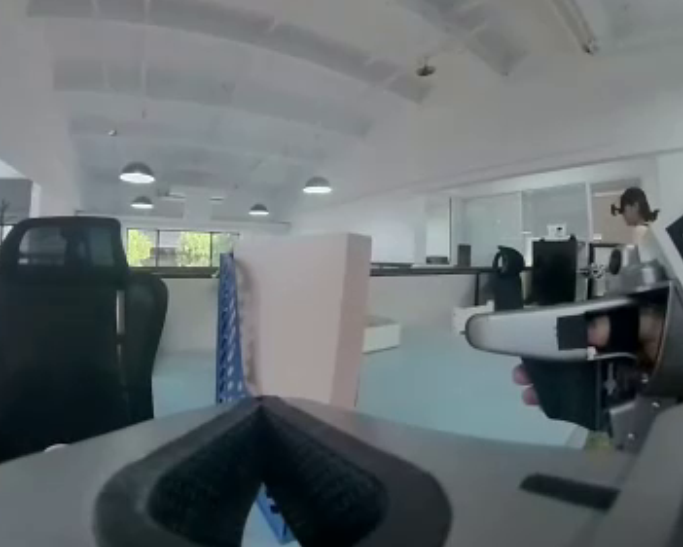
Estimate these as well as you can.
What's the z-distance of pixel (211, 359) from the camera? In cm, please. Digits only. 76.8
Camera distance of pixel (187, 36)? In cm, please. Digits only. 244.3
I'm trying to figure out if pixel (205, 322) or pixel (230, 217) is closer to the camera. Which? pixel (205, 322)
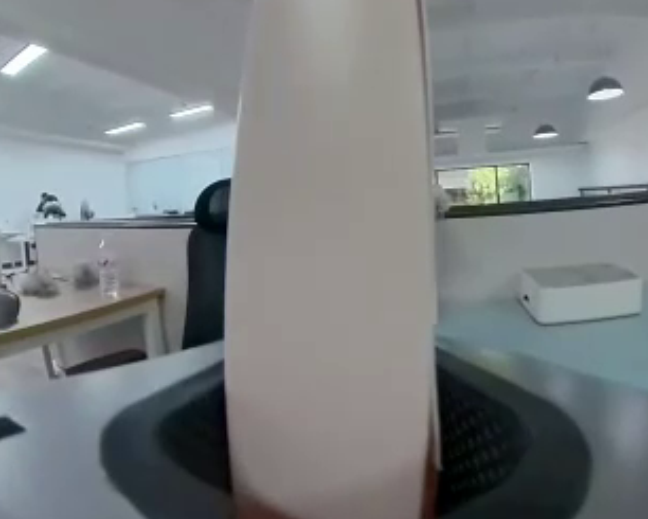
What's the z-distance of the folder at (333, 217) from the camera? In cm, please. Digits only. 6.8
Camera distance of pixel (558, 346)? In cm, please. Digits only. 53.6
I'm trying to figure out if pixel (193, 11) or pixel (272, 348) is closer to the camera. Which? pixel (272, 348)
